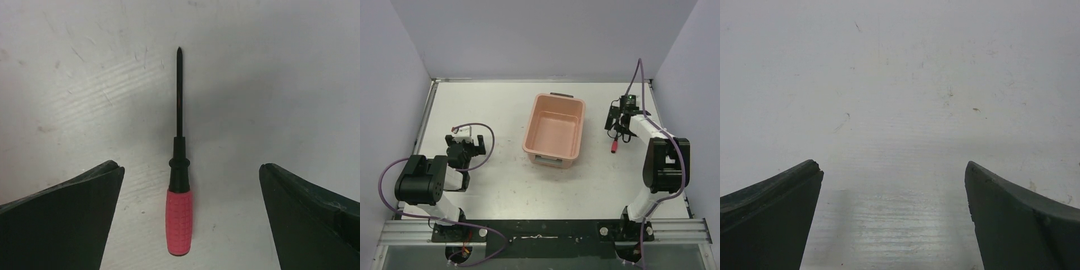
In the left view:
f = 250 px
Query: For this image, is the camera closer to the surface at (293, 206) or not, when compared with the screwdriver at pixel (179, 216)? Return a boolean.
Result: True
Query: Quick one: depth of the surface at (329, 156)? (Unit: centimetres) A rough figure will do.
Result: Roughly 20 centimetres.
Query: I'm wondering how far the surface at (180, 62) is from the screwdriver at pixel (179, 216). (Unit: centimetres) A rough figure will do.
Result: Roughly 12 centimetres.
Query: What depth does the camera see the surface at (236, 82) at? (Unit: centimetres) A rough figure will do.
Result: Roughly 18 centimetres.
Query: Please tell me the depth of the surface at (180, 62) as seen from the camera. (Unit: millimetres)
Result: Roughly 177 millimetres.
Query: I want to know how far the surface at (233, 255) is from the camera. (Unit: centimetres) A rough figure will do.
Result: Roughly 22 centimetres.
